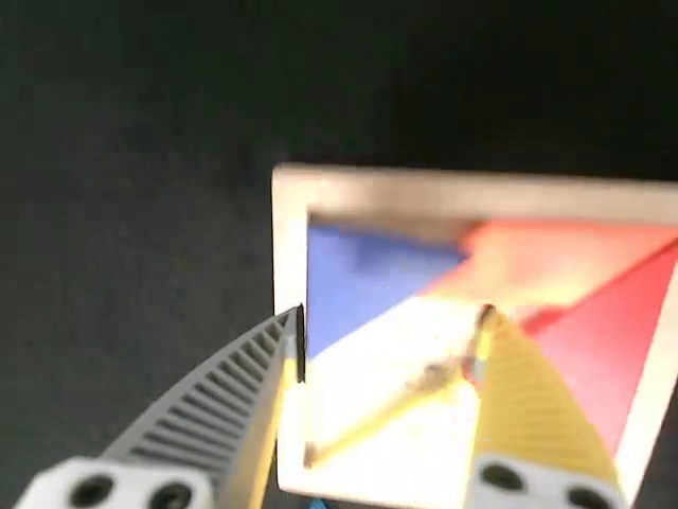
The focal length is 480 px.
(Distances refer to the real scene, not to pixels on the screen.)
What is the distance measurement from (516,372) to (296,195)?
0.248 feet

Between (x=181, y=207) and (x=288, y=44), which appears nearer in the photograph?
(x=288, y=44)

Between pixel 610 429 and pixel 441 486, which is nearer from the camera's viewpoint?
pixel 610 429

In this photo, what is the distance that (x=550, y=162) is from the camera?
5.04 inches

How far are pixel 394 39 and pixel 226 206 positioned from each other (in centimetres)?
6.8

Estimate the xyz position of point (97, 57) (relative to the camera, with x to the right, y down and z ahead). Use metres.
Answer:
(-0.067, -0.055, 0.141)

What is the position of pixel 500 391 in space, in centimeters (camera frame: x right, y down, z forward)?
(3.4, 2.8, 9.6)

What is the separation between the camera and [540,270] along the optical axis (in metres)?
0.138

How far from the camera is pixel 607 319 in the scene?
0.448 feet

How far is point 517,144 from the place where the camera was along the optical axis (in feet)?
0.420

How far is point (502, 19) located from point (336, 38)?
0.135 feet

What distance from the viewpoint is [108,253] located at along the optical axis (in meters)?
0.165

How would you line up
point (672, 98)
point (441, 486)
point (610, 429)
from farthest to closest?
point (441, 486), point (610, 429), point (672, 98)

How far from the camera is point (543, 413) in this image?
0.088 m

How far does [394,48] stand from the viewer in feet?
0.409

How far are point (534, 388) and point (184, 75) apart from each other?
0.119 m

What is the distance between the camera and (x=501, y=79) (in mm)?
123

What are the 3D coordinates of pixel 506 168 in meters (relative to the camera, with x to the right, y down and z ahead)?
(0.048, -0.022, 0.130)

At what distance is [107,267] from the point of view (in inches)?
6.59

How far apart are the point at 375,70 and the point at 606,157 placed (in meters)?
0.064

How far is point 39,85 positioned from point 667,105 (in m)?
0.175

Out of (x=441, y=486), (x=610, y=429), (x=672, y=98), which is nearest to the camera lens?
(x=672, y=98)

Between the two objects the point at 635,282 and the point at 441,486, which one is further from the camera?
the point at 441,486
